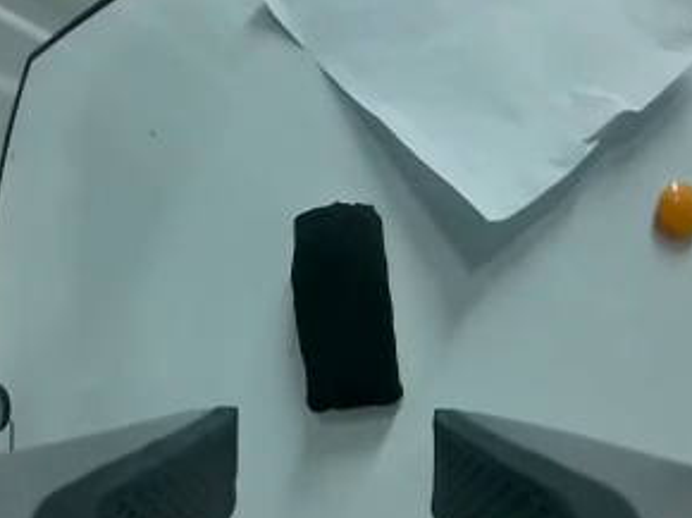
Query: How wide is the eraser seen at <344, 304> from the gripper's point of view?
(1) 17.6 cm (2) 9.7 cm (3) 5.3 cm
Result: (3)
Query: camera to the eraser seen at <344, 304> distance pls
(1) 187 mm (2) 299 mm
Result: (1)
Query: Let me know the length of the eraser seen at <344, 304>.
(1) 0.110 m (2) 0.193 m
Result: (1)
